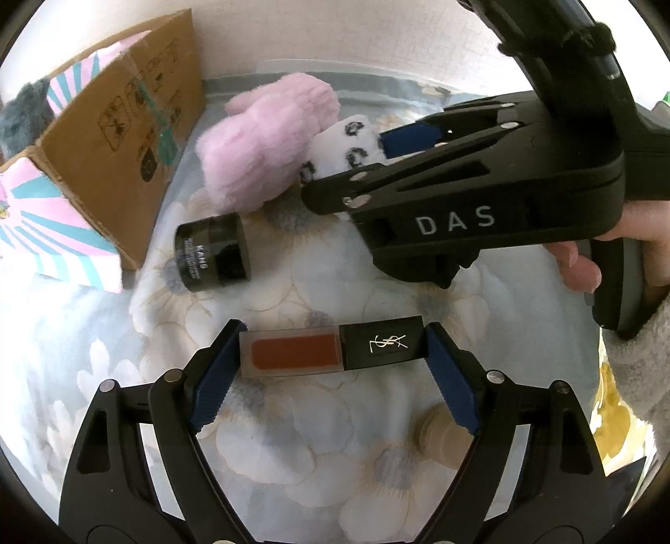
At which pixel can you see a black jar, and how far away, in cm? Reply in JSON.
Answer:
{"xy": [214, 257], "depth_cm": 12.6}

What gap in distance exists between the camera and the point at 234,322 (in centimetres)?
10.8

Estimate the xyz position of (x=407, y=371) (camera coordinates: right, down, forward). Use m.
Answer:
(0.044, 0.062, 0.145)

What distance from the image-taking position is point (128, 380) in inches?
4.59

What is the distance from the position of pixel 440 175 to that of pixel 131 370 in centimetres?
19.8

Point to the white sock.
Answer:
(335, 155)

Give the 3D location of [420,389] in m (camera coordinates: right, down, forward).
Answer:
(0.052, 0.073, 0.141)

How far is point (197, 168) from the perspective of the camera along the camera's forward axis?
0.592ft

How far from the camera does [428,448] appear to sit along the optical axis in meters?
0.115

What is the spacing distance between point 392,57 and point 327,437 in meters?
0.296

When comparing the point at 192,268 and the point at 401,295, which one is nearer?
the point at 192,268

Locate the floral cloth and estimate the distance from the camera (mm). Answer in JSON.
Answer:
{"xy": [335, 452], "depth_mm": 120}

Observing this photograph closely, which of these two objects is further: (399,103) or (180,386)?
(399,103)

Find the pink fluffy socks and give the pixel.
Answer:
(268,138)

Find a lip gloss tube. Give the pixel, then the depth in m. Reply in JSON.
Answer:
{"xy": [293, 352], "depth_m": 0.100}

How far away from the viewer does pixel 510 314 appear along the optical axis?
169 millimetres

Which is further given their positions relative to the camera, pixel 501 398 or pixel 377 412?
pixel 377 412

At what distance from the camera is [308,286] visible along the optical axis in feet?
0.530

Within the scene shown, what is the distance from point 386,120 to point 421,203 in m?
0.188

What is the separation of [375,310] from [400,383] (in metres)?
0.048

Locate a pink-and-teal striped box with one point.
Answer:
(46, 234)

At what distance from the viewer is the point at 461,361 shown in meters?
0.081

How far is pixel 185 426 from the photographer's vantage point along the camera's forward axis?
54 mm
